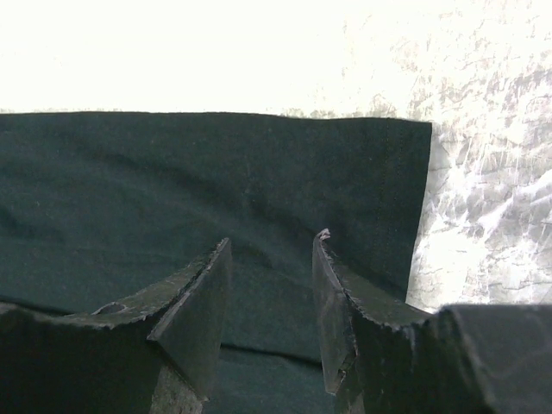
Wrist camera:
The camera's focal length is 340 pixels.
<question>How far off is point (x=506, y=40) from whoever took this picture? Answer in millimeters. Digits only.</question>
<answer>156</answer>
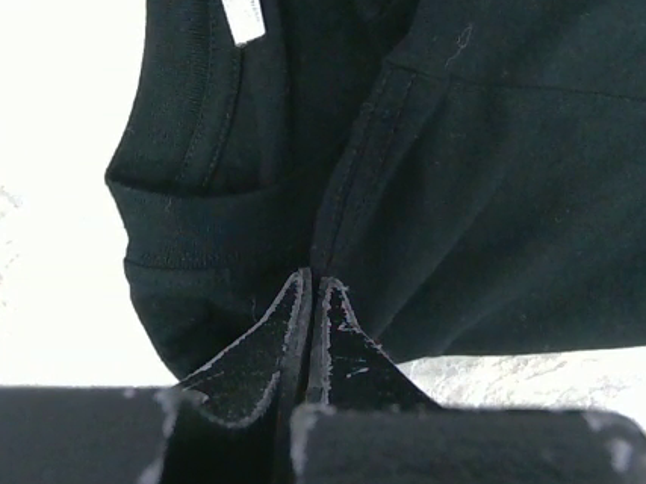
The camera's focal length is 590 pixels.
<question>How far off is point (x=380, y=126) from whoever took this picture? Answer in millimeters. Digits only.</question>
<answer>170</answer>
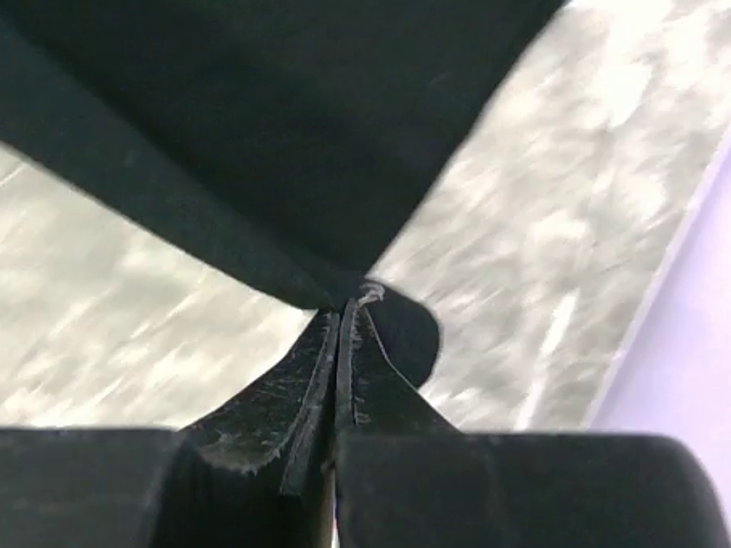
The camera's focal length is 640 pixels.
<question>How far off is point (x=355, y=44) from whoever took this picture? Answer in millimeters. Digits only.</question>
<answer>253</answer>
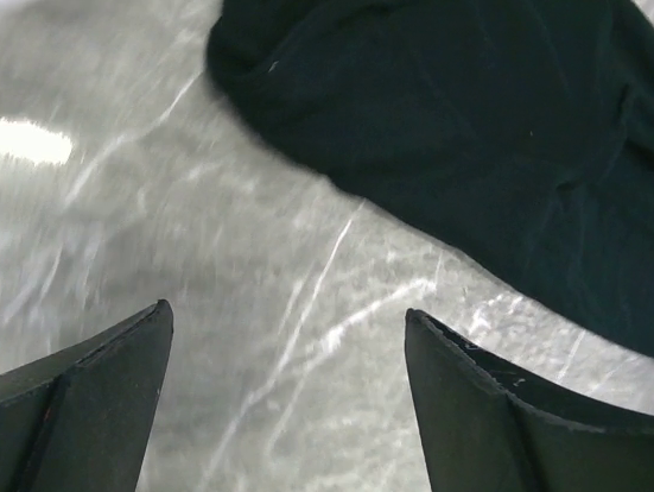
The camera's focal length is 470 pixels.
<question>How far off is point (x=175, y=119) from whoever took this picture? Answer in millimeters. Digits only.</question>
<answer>228</answer>
